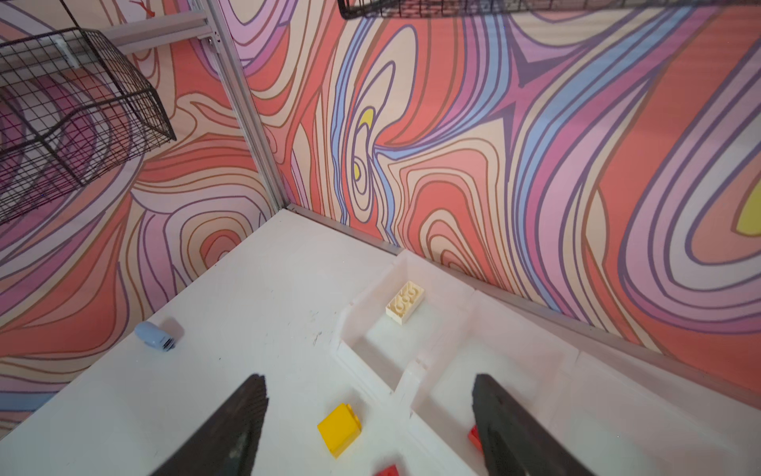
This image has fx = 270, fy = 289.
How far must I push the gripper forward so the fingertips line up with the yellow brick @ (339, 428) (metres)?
0.125 metres
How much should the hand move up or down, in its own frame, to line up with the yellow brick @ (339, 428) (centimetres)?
Down: 24.2 centimetres
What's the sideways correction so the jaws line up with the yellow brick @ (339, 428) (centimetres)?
Left: 3.4 centimetres
